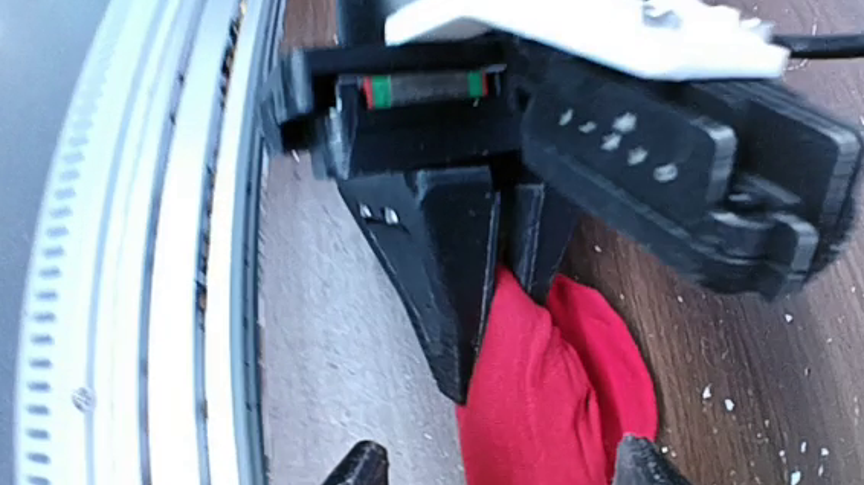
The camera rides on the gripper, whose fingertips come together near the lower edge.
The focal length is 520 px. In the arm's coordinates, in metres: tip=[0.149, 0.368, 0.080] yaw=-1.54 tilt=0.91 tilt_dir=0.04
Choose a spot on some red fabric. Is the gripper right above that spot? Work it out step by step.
Red fabric: at (560, 382)
Going straight down, the gripper lands at: (506, 462)
Offset right in the image ≈ 0.015 m
Offset up in the image ≈ 0.022 m
Image right, in the arm's axes = (cos(yaw), sin(yaw)) = (cos(-1.54), sin(-1.54)) = (0.031, -1.000)
Image up, in the arm's axes = (-sin(yaw), cos(yaw)) = (1.000, 0.031)
Move = offset right × image right + offset up × image up = 0.015 × (0.031, -1.000) + 0.022 × (1.000, 0.031) = (0.022, -0.014) m
Goal = tip + move = (0.149, 0.368) + (0.022, -0.014) = (0.171, 0.354) m
Length of the move = √(0.022² + (-0.014)²) = 0.026 m
Lined up (within 0.02 m)? 0.026 ≥ 0.02, so no
